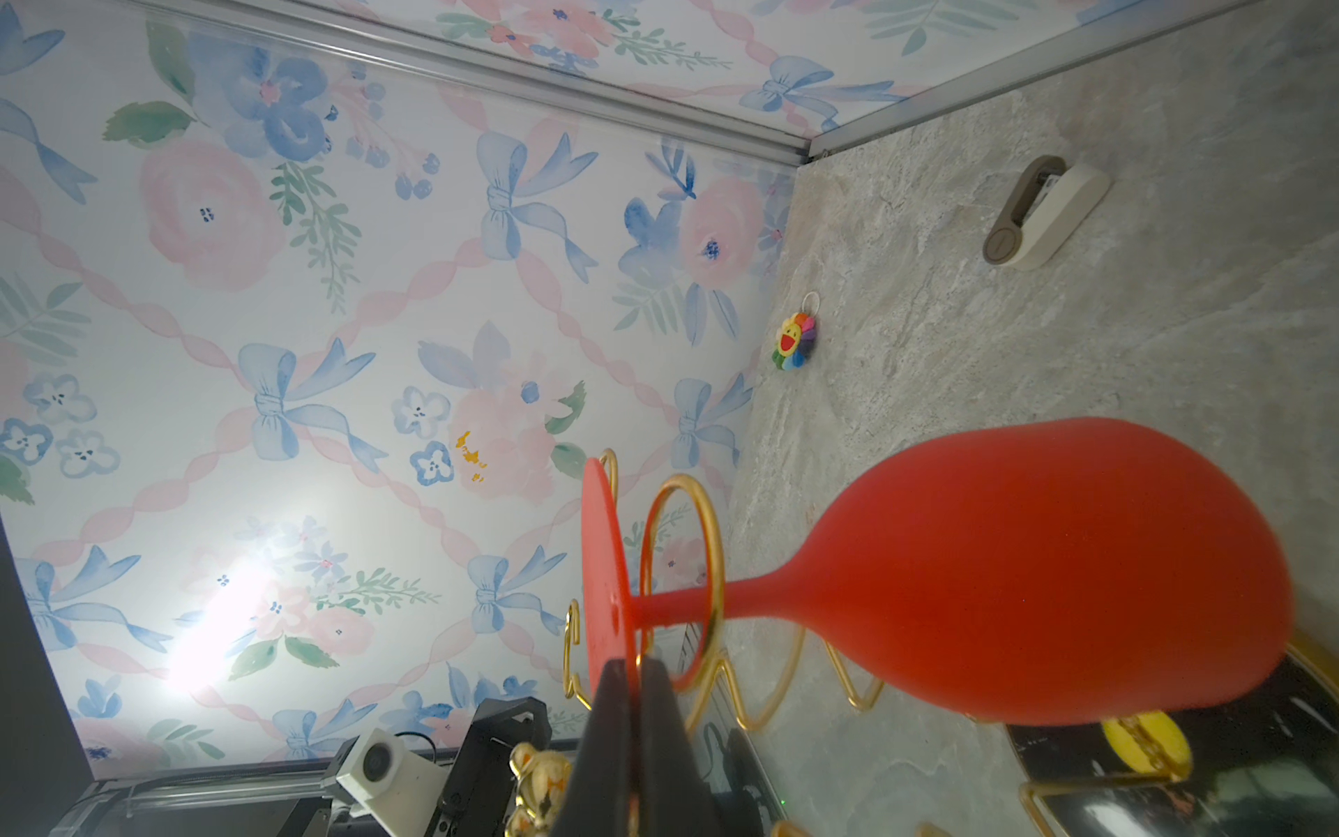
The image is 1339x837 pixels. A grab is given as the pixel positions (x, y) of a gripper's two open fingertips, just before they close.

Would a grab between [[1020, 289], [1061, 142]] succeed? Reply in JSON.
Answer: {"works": true}

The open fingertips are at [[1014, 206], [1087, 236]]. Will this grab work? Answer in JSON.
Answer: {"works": true}

